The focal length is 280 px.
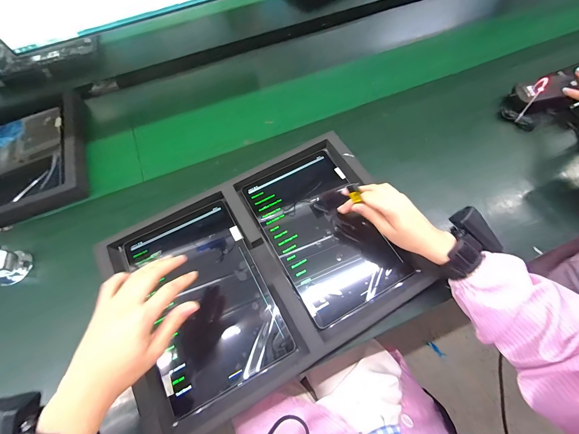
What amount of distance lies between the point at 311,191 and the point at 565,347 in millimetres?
364

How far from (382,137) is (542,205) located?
0.979 feet

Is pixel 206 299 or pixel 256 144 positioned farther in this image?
pixel 256 144

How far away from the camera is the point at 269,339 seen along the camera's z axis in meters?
0.369

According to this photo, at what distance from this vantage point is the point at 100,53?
0.734m

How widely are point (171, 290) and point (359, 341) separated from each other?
264mm

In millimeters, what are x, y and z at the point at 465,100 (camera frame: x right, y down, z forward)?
(343, -228, 540)

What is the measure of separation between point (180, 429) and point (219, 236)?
246mm

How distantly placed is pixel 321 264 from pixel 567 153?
1.718 feet

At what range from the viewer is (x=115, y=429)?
1.145 ft

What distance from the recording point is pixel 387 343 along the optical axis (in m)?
1.051

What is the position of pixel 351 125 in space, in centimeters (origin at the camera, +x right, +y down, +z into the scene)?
(12.9, -18.9, 57.1)

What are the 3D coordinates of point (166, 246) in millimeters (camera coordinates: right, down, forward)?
(-190, 46, 427)

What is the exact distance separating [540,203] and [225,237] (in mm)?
539

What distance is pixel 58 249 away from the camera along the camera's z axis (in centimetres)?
47.3

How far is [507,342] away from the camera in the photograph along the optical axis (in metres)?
0.336

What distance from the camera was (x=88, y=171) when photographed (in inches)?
19.80

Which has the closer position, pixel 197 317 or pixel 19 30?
pixel 197 317

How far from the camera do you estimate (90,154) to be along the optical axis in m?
0.519

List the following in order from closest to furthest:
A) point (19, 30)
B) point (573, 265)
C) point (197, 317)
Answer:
point (197, 317) < point (19, 30) < point (573, 265)

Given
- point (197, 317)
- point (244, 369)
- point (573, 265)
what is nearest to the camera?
point (244, 369)

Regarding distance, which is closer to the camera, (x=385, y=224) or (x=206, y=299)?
(x=385, y=224)

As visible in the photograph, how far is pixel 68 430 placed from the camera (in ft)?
0.707
